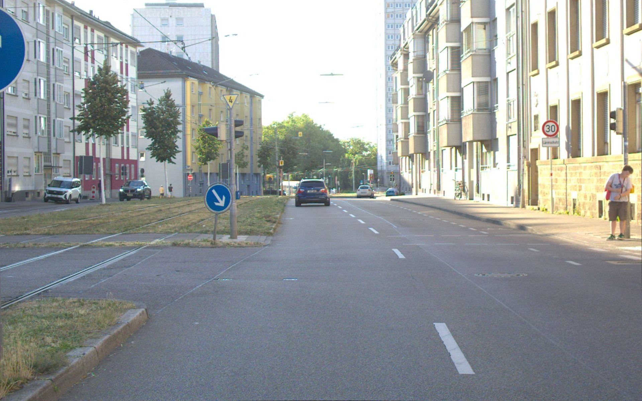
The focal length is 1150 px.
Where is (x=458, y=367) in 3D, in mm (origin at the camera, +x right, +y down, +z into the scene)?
(1117, 1357, 9162)

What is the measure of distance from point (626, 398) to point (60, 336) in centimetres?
468

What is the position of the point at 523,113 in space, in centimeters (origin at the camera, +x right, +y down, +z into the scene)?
(855, -346, 4788)

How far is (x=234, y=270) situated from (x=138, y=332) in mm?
7367

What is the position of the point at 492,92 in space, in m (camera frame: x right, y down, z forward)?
(8.09, -4.86, 53.56)

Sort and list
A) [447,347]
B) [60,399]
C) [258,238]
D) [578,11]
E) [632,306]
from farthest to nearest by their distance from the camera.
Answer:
[578,11] > [258,238] > [632,306] > [447,347] > [60,399]

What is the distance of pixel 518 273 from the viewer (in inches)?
689

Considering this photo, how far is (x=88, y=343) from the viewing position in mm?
9386

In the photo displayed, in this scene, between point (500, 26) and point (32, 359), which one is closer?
point (32, 359)

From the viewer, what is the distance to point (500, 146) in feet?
179

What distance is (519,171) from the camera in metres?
48.9

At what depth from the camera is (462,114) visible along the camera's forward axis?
63171 mm

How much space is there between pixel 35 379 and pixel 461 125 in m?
56.7

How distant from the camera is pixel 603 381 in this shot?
8.62m

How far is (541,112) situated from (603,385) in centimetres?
3727

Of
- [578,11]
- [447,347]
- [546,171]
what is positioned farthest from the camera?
[546,171]

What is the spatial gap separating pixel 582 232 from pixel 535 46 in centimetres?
1735

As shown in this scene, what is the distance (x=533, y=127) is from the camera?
45597 millimetres

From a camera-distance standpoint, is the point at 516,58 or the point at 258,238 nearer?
the point at 258,238

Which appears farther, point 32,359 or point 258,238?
point 258,238

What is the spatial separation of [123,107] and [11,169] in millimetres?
18597

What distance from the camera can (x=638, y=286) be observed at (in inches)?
615

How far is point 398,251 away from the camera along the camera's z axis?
23128mm
